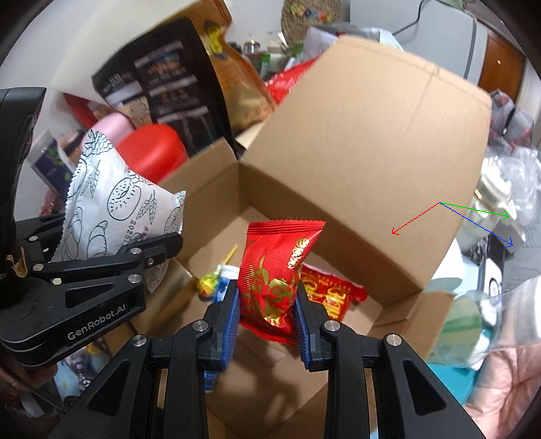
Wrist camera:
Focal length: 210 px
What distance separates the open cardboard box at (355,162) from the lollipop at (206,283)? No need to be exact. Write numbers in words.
two hundred millimetres
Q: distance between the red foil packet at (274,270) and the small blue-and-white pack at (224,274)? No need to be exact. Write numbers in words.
one hundred thirty-two millimetres
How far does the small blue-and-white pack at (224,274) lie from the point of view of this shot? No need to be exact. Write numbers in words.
two hundred nineteen millimetres
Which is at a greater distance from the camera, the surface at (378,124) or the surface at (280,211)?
the surface at (280,211)
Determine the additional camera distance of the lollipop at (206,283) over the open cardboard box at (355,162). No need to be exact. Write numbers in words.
fifty-three millimetres
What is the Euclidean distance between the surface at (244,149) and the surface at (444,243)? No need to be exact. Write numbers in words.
two hundred eighty-one millimetres
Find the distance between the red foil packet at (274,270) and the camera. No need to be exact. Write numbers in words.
ninety-nine millimetres
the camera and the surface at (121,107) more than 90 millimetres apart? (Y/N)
Y
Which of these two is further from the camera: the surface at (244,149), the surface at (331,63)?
the surface at (244,149)
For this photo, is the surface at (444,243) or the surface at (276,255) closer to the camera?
the surface at (276,255)
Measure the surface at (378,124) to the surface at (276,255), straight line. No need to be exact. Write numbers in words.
one hundred sixty-six millimetres
